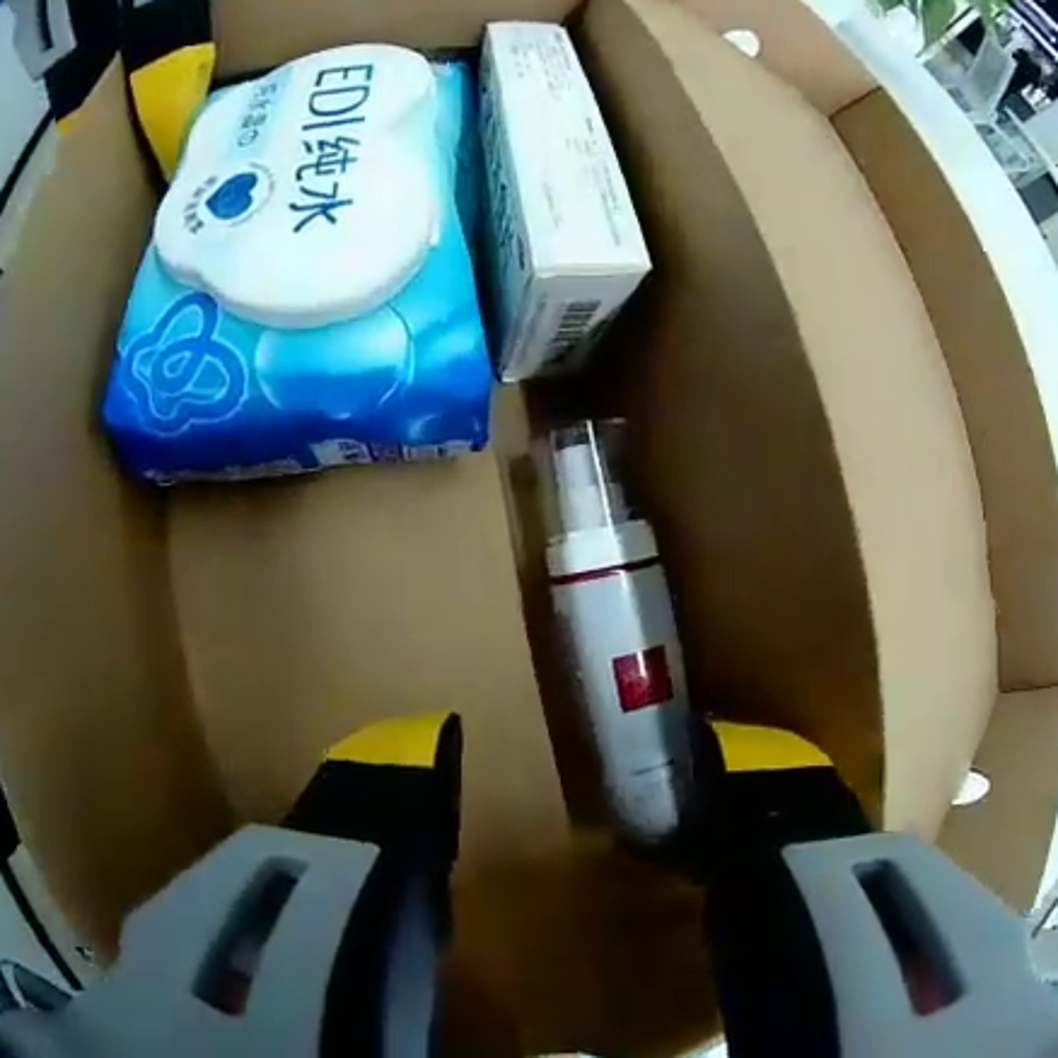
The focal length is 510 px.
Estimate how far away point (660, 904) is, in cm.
13.9
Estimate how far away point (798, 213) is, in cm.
10.2
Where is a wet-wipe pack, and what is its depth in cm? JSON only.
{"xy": [303, 324], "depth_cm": 9.4}
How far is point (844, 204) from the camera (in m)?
0.133
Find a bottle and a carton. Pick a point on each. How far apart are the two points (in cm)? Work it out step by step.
Bottle: at (602, 549), depth ≈ 12.8 cm
Carton: at (177, 646), depth ≈ 11.7 cm
Offset in the image plane ≈ 12.9 cm
Depth offset = 12.8 − 11.7 = 1.1 cm
Straight-line distance = √(offset in the image plane² + depth offset²) = √(12.9² + 1.1²) = 12.9 cm
